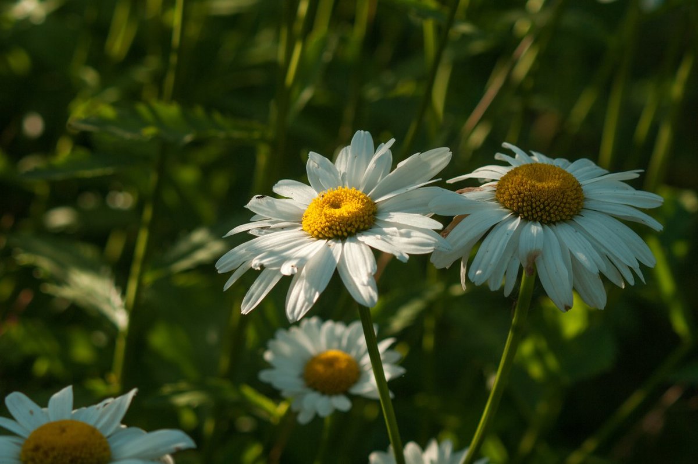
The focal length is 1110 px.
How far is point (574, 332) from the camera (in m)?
0.364
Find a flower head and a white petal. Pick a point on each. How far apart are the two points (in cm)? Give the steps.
Flower head: pixel (550, 227), depth ≈ 24.1 cm
White petal: pixel (555, 271), depth ≈ 23.1 cm
Difference across the image ≈ 0.9 cm
Depth difference = 24.1 − 23.1 = 1.0 cm
Total distance = √(difference across the image² + depth difference²) = √(0.9² + 1.0²) = 1.3 cm
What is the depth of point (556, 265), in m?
0.231
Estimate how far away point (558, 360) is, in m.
0.355
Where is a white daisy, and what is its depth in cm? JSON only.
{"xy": [339, 225], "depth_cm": 23.9}
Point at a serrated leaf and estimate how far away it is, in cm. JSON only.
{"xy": [165, 124], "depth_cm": 32.0}
